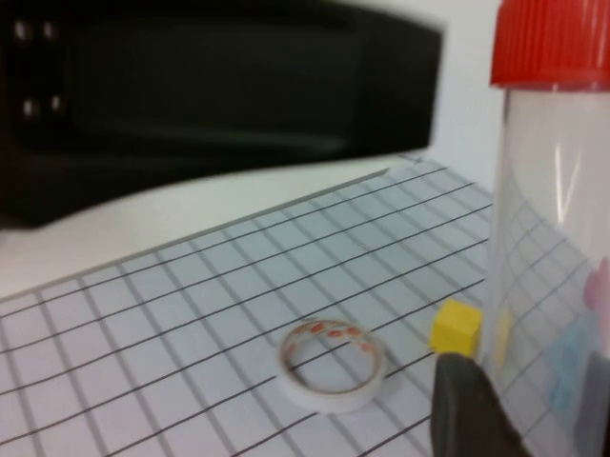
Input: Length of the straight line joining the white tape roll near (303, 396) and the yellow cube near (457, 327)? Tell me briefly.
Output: Somewhere around 14.1cm.
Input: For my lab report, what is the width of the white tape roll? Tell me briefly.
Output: That'd be about 8.7cm.
